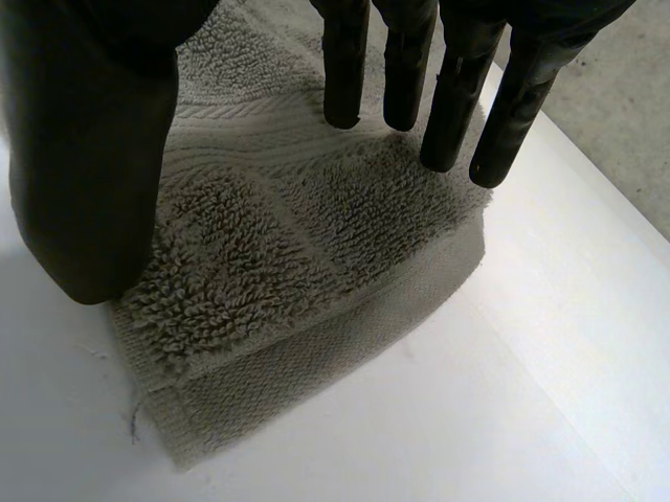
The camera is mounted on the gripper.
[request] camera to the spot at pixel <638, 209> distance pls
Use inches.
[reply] About 23.0 inches.
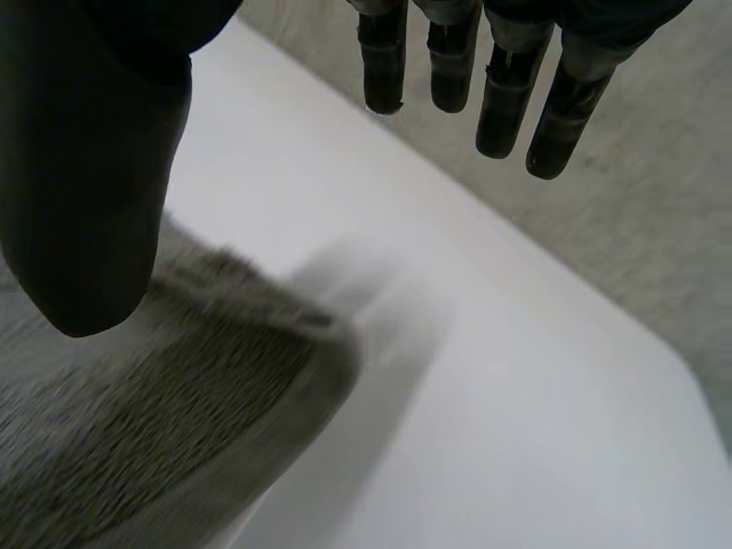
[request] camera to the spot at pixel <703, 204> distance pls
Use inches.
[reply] About 18.3 inches.
